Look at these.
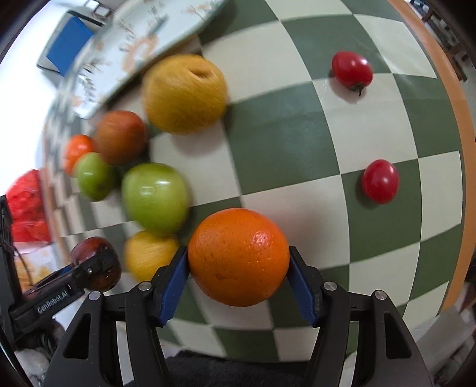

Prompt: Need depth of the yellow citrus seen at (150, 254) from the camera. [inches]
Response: about 5.0 inches

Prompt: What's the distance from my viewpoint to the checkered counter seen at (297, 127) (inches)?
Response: about 4.8 inches

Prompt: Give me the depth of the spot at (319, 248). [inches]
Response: about 5.2 inches

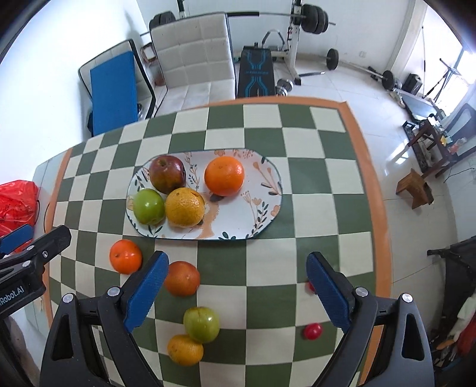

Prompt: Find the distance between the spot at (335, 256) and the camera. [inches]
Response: about 10.7 inches

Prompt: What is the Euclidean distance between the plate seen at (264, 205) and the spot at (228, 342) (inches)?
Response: about 9.5 inches

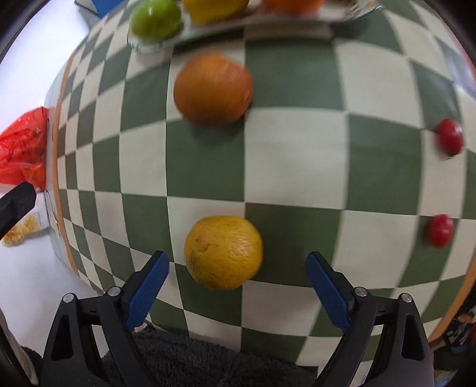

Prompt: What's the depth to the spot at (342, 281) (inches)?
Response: about 3.0 inches

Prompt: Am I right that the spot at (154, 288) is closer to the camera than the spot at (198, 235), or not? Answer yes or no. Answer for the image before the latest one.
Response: yes

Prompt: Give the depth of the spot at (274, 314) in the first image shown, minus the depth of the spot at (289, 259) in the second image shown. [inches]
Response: -4.8 inches

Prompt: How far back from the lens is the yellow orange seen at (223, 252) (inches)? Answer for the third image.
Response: about 4.3 inches

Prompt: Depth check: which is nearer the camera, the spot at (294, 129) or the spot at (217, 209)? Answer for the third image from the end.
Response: the spot at (294, 129)

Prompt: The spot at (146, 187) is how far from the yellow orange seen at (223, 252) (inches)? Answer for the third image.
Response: about 5.0 inches

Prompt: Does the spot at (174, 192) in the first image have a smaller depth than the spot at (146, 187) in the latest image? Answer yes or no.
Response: yes

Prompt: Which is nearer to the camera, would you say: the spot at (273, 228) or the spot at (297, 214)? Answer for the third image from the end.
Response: the spot at (273, 228)

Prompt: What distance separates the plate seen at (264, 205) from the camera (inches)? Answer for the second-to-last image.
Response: about 11.7 inches

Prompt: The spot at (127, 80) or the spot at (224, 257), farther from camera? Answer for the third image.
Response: the spot at (127, 80)

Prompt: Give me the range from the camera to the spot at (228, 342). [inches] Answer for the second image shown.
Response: about 9.4 inches

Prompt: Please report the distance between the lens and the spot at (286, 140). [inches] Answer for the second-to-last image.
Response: about 13.8 inches

